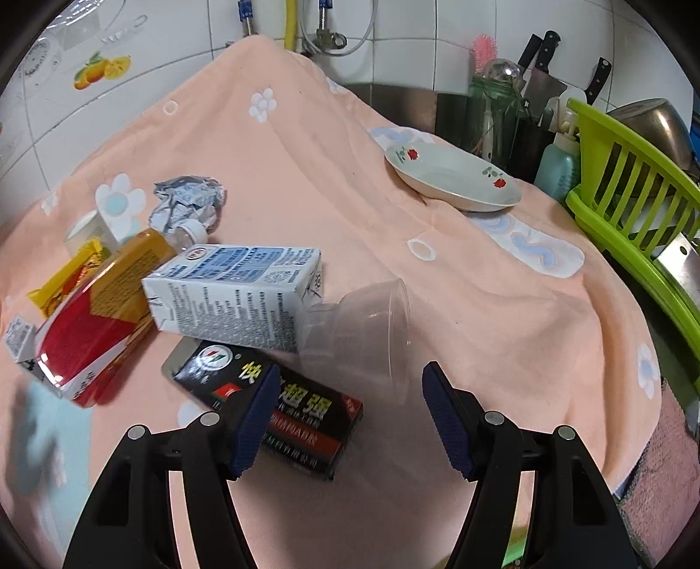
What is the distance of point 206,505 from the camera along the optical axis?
4.1 cm

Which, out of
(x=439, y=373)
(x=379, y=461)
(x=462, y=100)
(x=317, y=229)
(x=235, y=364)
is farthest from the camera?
(x=462, y=100)

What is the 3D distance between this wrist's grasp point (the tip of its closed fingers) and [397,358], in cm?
3.5

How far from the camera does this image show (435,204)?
0.261 m

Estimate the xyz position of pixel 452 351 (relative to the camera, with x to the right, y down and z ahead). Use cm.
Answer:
(6.6, 3.4, 15.9)

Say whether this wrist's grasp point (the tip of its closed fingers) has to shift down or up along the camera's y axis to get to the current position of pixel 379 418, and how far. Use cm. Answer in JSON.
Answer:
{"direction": "down", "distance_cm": 3.0}

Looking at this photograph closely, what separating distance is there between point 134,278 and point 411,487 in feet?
0.703

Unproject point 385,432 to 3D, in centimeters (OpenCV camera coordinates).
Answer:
(2.0, 7.3, 13.2)

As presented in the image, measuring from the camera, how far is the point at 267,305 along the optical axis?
0.427 ft

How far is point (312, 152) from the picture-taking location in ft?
0.876

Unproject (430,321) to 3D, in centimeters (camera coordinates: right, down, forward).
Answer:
(5.5, 1.6, 17.6)

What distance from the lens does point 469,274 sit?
20.2 centimetres

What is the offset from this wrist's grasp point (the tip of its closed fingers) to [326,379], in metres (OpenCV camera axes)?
(-0.014, 0.010, 0.018)

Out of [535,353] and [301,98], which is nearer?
[535,353]

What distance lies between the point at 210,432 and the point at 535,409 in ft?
0.526

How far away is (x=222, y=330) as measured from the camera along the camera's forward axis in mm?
142

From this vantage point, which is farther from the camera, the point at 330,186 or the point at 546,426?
the point at 330,186

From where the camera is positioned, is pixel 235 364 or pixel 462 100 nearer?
pixel 235 364

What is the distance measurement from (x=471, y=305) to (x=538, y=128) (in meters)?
0.391

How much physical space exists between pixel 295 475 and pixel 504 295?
0.187m

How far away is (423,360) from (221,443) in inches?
4.91

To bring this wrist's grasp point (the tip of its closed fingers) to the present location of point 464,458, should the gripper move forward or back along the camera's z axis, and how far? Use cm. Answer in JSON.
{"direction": "back", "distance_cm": 6.5}

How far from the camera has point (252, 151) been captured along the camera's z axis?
0.274 meters

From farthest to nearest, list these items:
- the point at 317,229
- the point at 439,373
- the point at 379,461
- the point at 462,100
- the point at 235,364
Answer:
the point at 462,100 > the point at 317,229 > the point at 235,364 > the point at 379,461 > the point at 439,373

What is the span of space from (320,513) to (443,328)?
0.136 metres

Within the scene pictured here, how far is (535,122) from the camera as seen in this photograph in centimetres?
30.4

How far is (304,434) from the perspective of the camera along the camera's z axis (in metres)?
0.116
